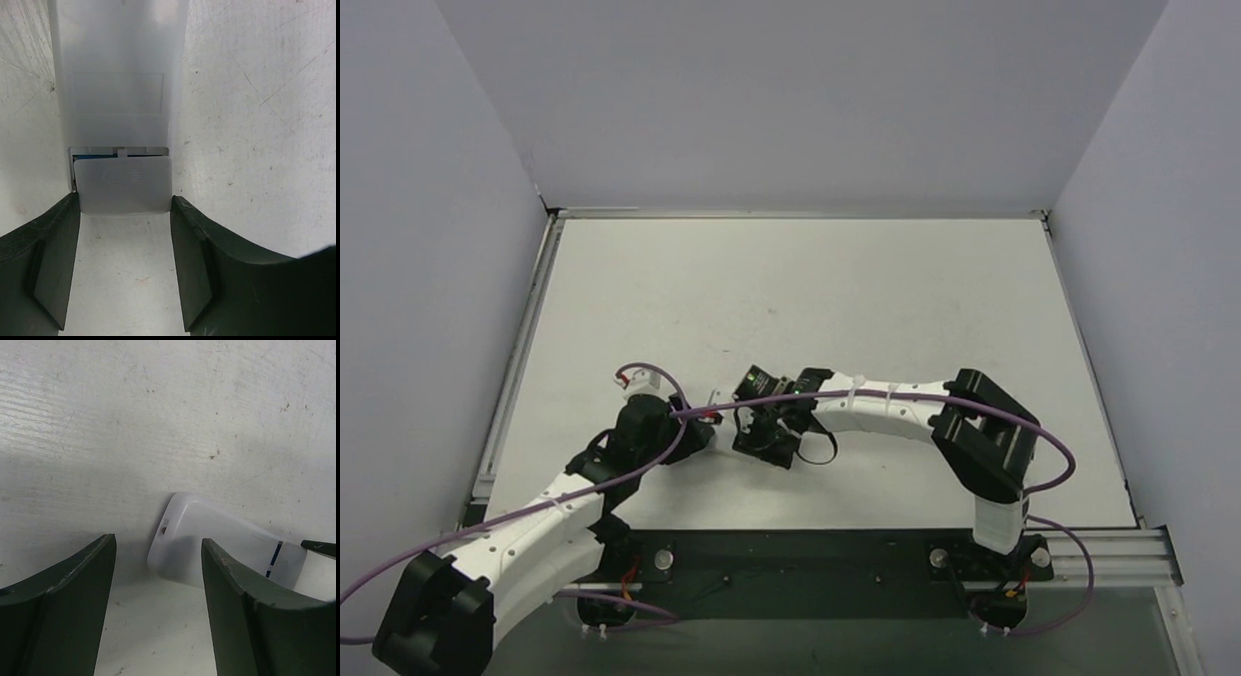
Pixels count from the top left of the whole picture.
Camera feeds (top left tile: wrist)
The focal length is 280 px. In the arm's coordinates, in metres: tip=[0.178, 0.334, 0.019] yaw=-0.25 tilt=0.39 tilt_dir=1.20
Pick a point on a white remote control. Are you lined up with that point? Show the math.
White remote control: pixel (117, 91)
Where the gripper would land: (125, 201)
Gap right in the image ≈ -0.003 m
Gap up in the image ≈ 0.059 m
Image right, in the arm's axes = (cos(yaw), sin(yaw)) = (cos(-0.25), sin(-0.25)) = (0.969, -0.247)
Image up, in the arm's axes = (-sin(yaw), cos(yaw)) = (0.247, 0.969)
Move = gap right × image right + gap up × image up = -0.003 × (0.969, -0.247) + 0.059 × (0.247, 0.969) = (0.012, 0.058) m
Target = tip + move = (0.178, 0.334) + (0.012, 0.058) = (0.190, 0.392) m
Length of the move = √(0.012² + 0.058²) = 0.059 m
Lined up (within 0.02 m)? 0.059 ≥ 0.02, so no
